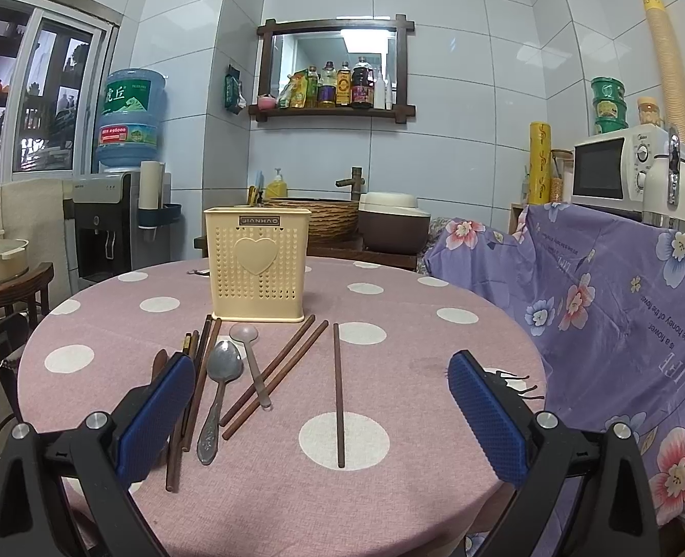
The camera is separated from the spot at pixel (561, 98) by 99 cm.
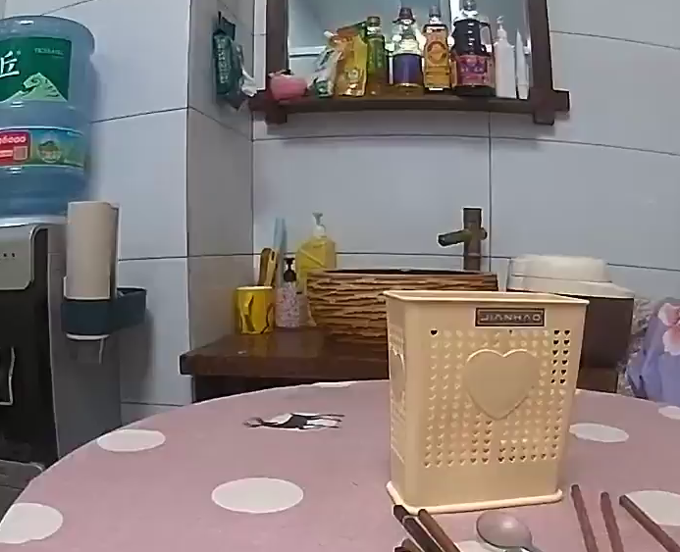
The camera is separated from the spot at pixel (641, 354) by 97 cm.
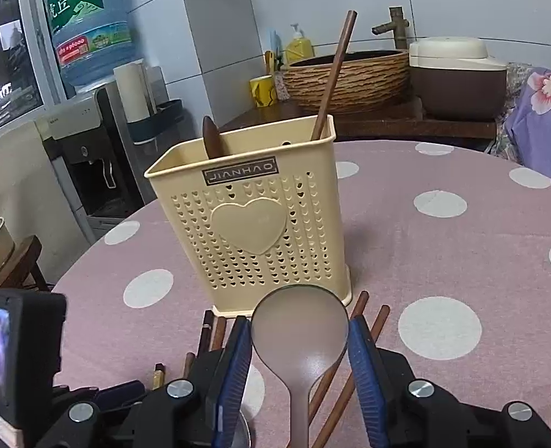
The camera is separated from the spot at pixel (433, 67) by 61 cm.
